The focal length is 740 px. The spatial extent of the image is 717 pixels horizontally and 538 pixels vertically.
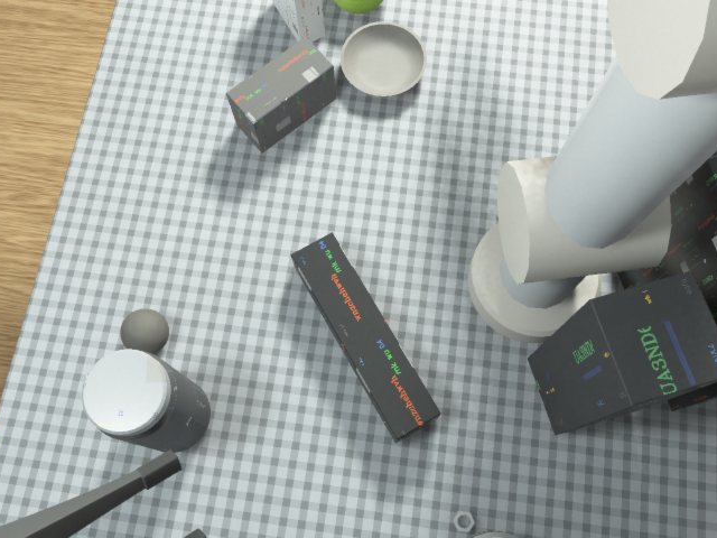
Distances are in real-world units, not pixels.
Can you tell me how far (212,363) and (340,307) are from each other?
0.132m

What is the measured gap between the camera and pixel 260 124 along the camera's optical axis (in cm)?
69.5

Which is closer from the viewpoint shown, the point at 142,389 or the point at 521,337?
the point at 142,389

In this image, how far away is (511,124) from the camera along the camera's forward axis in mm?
749

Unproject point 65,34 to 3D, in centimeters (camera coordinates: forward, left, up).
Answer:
(169.9, 67.7, 54.2)

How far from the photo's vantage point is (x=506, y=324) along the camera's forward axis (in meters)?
0.651

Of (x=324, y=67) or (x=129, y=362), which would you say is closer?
(x=129, y=362)

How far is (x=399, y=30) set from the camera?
766 millimetres

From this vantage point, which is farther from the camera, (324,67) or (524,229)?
(324,67)

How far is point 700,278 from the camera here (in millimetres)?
552

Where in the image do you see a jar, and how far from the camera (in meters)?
(145, 401), 0.520 meters

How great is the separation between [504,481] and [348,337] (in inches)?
7.26

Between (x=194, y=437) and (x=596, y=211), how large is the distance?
0.384m

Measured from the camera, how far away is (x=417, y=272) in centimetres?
70.2

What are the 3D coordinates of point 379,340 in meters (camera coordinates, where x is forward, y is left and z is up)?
(0.643, -0.018, -0.062)

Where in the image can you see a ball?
(145, 331)

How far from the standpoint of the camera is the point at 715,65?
25.5 centimetres

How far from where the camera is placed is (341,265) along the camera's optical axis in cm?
66.5

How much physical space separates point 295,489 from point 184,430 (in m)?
0.117
